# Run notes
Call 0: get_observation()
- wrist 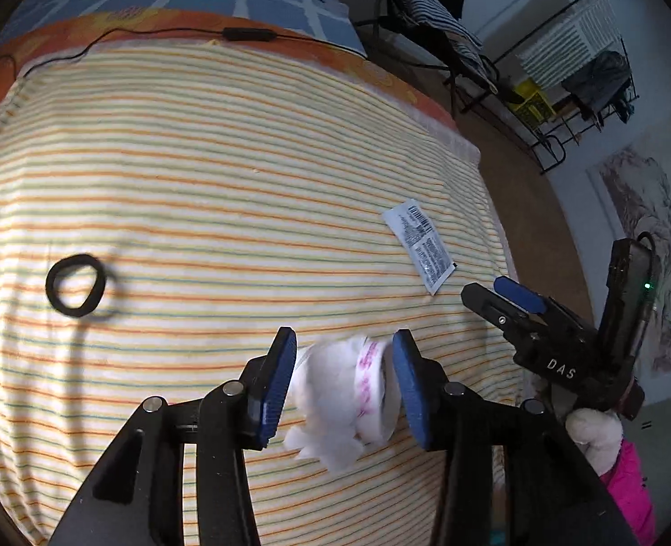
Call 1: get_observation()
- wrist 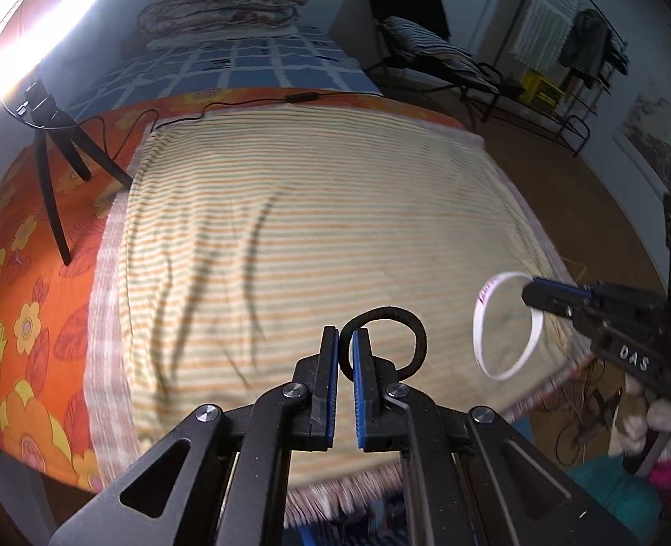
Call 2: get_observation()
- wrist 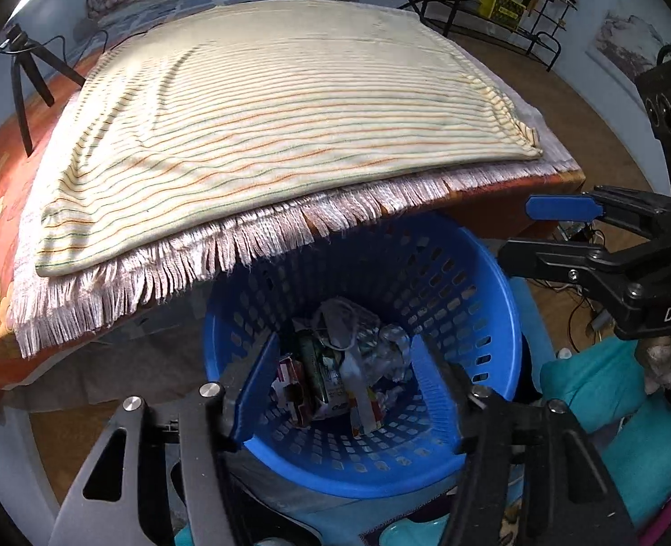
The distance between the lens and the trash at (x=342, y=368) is 35.9 centimetres.
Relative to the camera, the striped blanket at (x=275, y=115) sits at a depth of 18.2 centimetres.
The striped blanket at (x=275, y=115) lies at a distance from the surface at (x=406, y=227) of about 16.6 centimetres.
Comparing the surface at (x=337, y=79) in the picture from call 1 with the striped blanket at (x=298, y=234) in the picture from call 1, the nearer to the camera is the striped blanket at (x=298, y=234) in the picture from call 1.
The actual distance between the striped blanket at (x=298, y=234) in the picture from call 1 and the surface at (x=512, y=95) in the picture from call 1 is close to 131.4 centimetres.
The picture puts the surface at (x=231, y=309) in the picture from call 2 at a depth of 20.8 centimetres.
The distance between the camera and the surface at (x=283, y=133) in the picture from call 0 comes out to 19.5 centimetres.
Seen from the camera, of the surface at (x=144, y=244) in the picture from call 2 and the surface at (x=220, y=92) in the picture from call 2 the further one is the surface at (x=220, y=92) in the picture from call 2.
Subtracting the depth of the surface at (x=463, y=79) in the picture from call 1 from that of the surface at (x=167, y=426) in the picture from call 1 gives -66.7 centimetres.
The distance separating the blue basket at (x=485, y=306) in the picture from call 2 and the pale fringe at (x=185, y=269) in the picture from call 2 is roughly 24.6 centimetres.
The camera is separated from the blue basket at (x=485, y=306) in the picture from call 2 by 23.3 centimetres.
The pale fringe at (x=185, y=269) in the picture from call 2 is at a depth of 13.4 centimetres.
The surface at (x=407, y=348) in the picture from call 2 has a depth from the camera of 37.7 centimetres.
